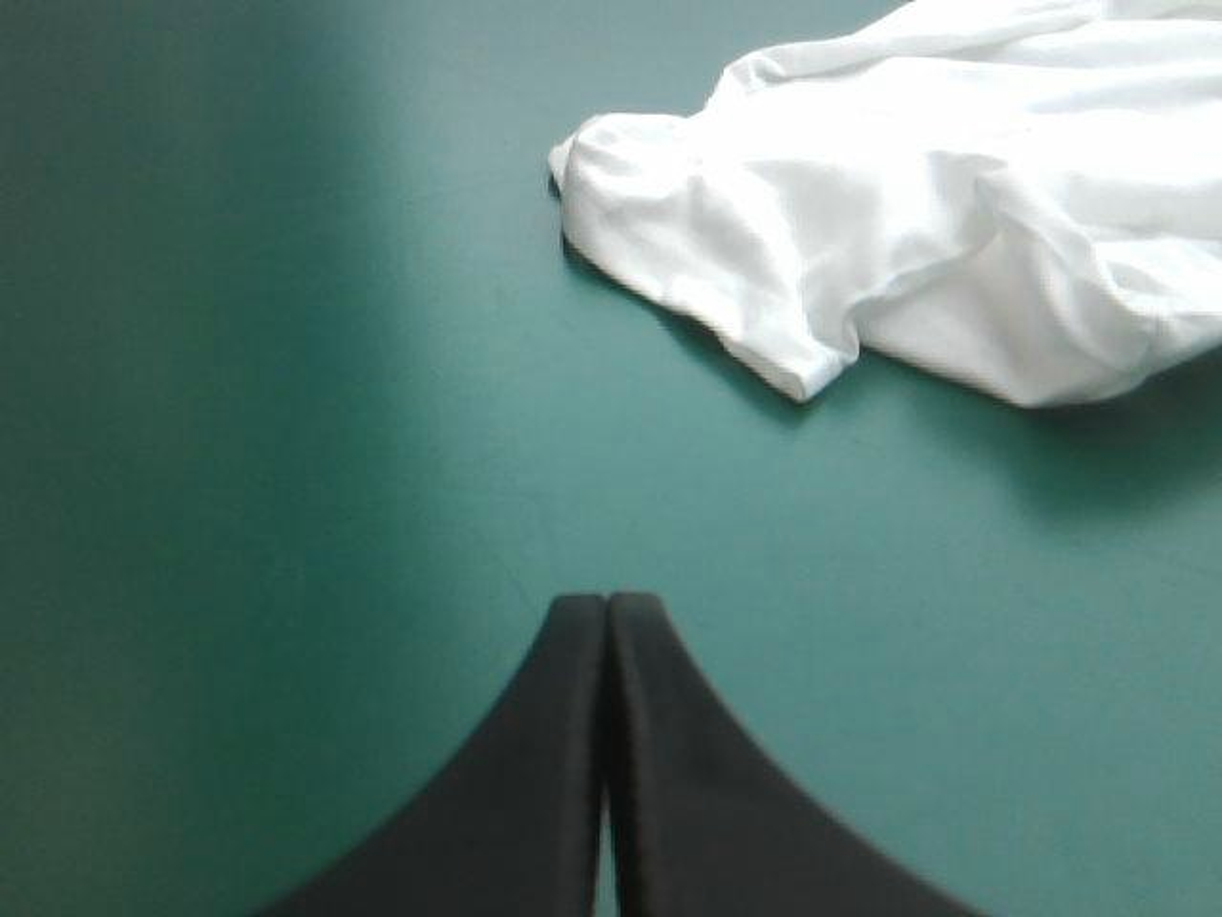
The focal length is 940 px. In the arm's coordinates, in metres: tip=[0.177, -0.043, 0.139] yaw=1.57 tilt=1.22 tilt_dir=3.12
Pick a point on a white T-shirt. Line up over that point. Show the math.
White T-shirt: at (969, 190)
Where the gripper would land: (604, 914)
Gap right in the image ≈ 0.116 m
Gap up in the image ≈ 0.194 m
Image right, in the arm's axes = (cos(yaw), sin(yaw)) = (cos(1.57), sin(1.57)) = (0.001, 1.000)
Image up, in the arm's axes = (-sin(yaw), cos(yaw)) = (-1.000, 0.001)
Move = gap right × image right + gap up × image up = 0.116 × (0.001, 1.000) + 0.194 × (-1.000, 0.001) = (-0.194, 0.116) m
New position = tip + move = (0.177, -0.043) + (-0.194, 0.116) = (-0.017, 0.073) m
Distance to move = √((-0.194)² + 0.116²) = 0.226 m
Lined up already (within 0.02 m)? 0.226 ≥ 0.02, so no
